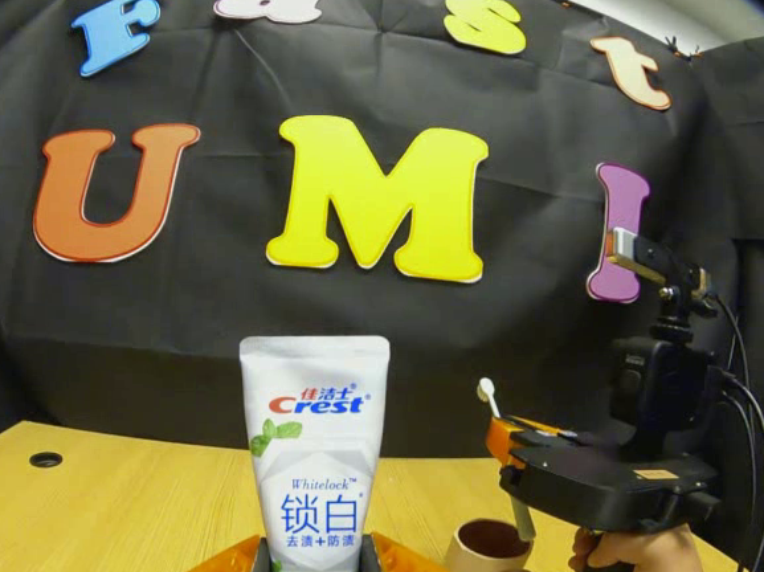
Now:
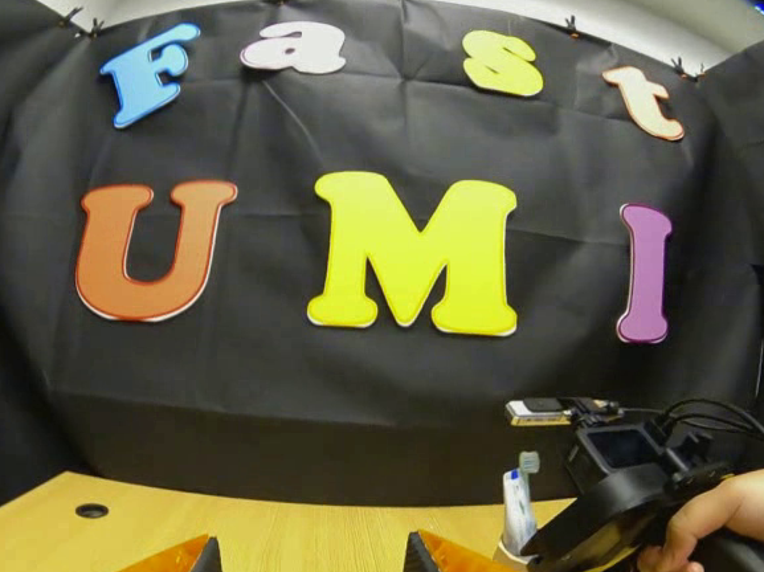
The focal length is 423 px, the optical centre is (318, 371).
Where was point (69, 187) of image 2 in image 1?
[32, 135]
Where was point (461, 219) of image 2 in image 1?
[429, 164]
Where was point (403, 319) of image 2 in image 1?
[364, 261]
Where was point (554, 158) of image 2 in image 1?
[531, 114]
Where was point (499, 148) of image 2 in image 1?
[475, 101]
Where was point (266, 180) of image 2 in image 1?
[231, 123]
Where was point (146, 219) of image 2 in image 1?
[106, 161]
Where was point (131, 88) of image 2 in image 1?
[101, 39]
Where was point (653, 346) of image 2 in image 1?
[623, 306]
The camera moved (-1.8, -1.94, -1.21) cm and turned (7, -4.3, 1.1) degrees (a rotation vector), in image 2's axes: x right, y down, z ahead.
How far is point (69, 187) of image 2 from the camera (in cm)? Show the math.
Same point in image 1: (32, 135)
Lens distortion: too large to triangulate
Depth by eye ≈ 61.0 cm
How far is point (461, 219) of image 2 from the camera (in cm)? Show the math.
Same point in image 1: (429, 164)
Lens distortion: too large to triangulate
Depth by eye ≈ 61.7 cm
